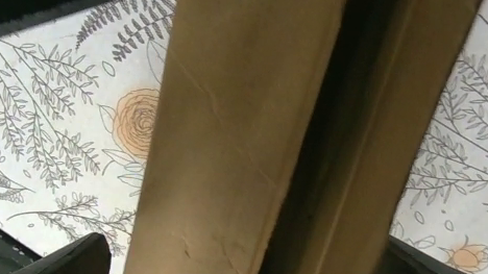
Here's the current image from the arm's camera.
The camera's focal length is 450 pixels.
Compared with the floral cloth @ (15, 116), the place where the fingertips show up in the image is lower.
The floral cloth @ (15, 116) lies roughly 17.7 cm from the fingertips.
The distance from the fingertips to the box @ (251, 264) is 0.9 cm.
